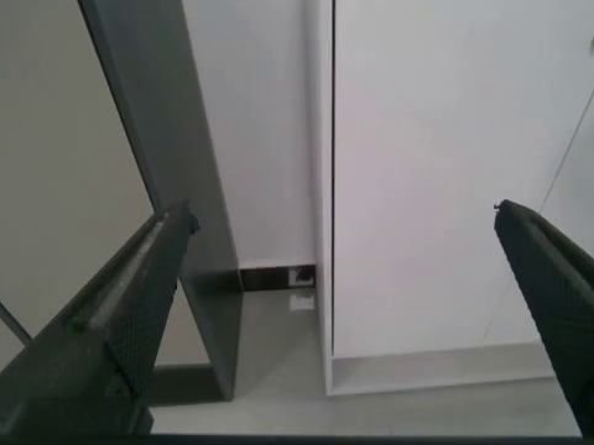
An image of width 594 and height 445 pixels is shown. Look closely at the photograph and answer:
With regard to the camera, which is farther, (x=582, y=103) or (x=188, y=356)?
(x=188, y=356)

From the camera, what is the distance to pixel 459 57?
1.087 ft

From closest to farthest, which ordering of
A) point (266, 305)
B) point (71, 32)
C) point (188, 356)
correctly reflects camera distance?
point (71, 32)
point (188, 356)
point (266, 305)

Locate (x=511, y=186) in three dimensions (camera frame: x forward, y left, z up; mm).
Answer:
(420, -229, 39)

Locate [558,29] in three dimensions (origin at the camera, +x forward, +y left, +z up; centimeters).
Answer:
(31.6, -21.1, 15.6)

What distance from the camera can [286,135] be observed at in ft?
2.101

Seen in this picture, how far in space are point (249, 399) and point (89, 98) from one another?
20.34 inches

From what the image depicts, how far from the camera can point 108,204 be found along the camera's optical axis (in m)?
0.392

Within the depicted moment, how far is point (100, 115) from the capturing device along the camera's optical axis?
0.339m

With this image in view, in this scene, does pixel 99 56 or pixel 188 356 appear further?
pixel 188 356

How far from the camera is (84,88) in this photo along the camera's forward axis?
32.6 cm

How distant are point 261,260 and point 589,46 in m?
0.596

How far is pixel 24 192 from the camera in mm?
383

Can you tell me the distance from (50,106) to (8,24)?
0.061 meters

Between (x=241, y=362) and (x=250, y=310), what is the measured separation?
0.323 ft

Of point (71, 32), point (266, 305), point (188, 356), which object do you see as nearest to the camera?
point (71, 32)

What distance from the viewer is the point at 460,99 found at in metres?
0.356

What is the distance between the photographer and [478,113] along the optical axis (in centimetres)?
36.4

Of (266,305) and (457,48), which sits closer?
(457,48)

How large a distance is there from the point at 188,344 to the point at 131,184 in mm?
244

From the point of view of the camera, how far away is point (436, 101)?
0.360 m

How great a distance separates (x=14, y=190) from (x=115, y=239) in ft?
0.318

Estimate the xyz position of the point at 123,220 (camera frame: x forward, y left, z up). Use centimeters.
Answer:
(40.5, 17.1, 0.2)
